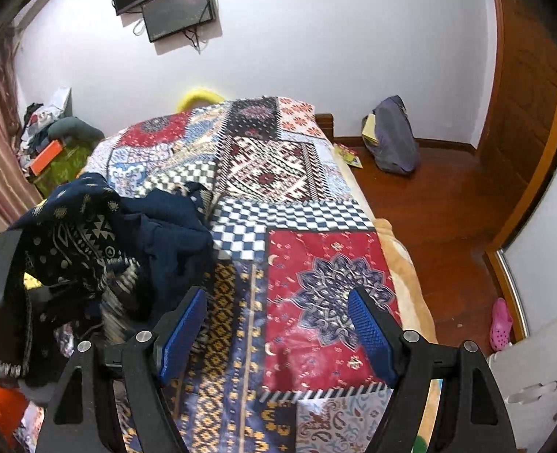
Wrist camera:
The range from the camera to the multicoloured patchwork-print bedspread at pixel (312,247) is 29 centimeters.
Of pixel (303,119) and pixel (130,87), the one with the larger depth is pixel (130,87).
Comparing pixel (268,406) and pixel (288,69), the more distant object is pixel (288,69).
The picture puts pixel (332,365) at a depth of 19 centimeters.
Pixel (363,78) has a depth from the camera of 109 centimeters.
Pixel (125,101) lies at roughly 109 centimeters from the camera.
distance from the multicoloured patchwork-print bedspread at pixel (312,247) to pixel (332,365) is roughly 15 centimeters
